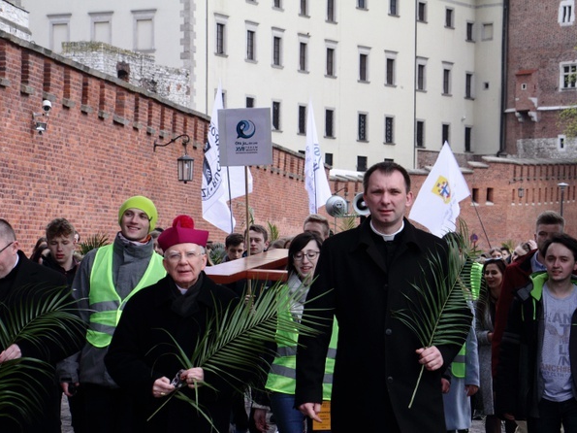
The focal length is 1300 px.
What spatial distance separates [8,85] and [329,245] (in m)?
14.3

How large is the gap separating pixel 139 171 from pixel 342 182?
25.2m

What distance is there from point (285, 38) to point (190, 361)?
2059 inches

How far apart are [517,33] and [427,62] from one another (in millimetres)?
6399

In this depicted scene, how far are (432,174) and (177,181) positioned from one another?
11504 millimetres

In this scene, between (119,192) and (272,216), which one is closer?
(119,192)

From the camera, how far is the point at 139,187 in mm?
24894

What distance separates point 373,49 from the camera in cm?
6164

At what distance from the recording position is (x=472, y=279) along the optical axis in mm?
5496

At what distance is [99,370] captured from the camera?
20.2 feet

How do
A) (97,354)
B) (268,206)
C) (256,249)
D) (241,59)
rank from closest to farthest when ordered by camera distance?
1. (97,354)
2. (256,249)
3. (268,206)
4. (241,59)

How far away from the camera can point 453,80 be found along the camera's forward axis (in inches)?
2639

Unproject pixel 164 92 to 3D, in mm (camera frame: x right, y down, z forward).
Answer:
(-4484, -4466, 46863)

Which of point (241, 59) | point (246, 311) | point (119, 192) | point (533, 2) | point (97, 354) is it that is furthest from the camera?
point (533, 2)

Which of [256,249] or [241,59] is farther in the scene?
[241,59]

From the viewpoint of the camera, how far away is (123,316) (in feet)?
17.4

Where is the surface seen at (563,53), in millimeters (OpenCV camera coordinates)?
(14302, -8436, 67585)

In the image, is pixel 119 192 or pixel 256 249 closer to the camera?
pixel 256 249

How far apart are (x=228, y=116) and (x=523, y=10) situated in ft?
192

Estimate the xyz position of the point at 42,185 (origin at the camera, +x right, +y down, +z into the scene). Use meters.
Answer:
(-3.85, -0.48, 20.27)

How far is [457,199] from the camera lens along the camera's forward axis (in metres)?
17.0

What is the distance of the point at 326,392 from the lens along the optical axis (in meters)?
6.60

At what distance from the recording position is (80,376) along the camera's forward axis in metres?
6.24
